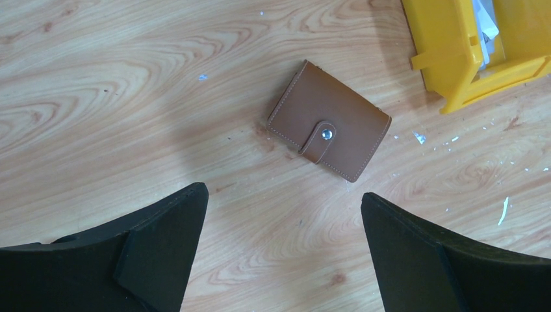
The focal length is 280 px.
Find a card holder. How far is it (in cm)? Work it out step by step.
Location: (329, 119)
Endpoints: (283, 93), (374, 154)
Apparent size = √((374 - 283)² + (154 - 93)²) = 110 px
Physical size ≈ 10.5 cm
Distance from the camera = focal length · physical size / apparent size = 280 · 10.5 / 110 = 26.7 cm
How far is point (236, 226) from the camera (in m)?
0.276
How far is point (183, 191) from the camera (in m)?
0.136
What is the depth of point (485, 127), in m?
0.308
